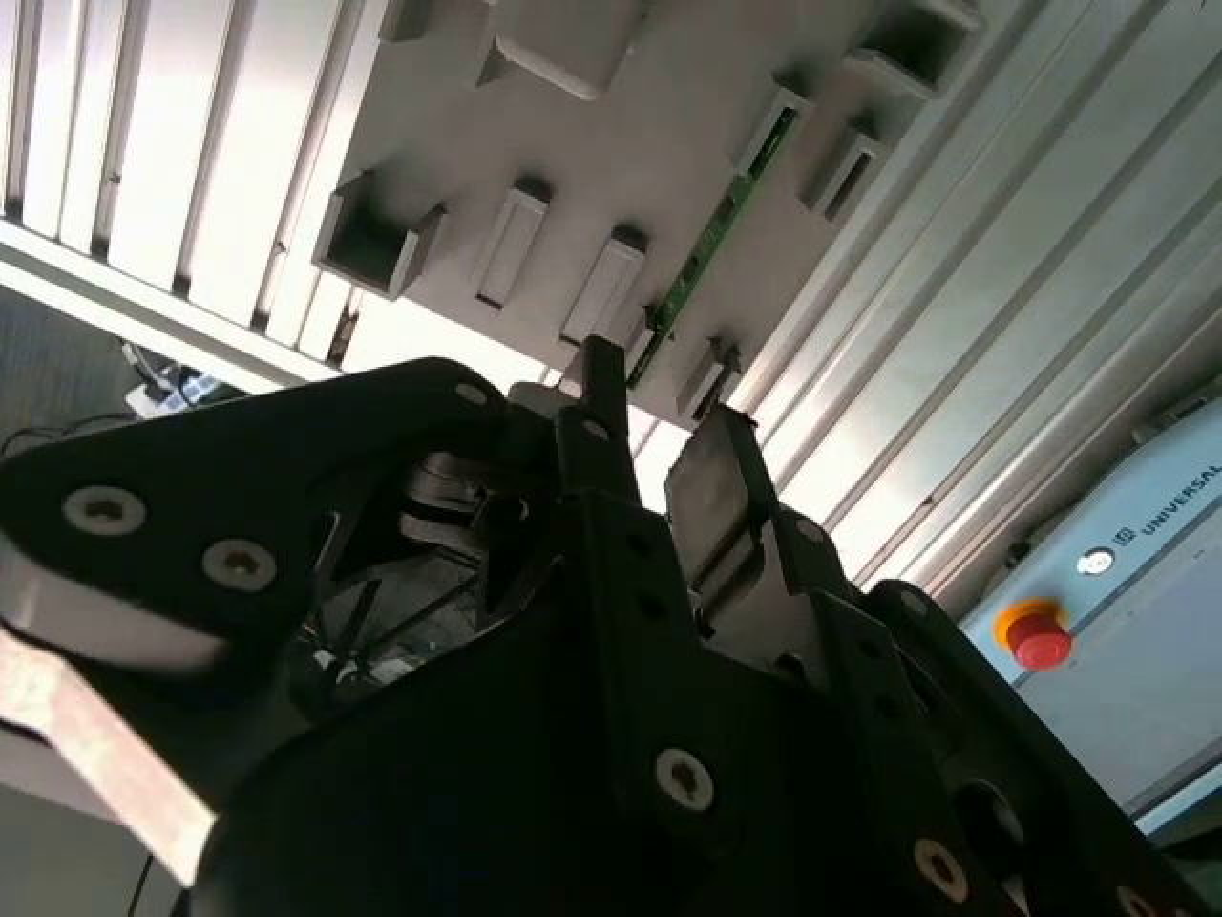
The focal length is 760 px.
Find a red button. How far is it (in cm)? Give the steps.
Pixel: (1041, 644)
Edge pixels: (1016, 620), (1059, 663)
Apparent size = sqrt((1059 - 1016)**2 + (663 - 620)**2) = 61 px
Real size ~ 3.0 cm
Depth = focal length * real size / apparent size = 760 * 3.0 / 61 = 37.4 cm
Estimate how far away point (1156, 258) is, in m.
0.34
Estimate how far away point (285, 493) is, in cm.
8.1
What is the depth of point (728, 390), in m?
0.36
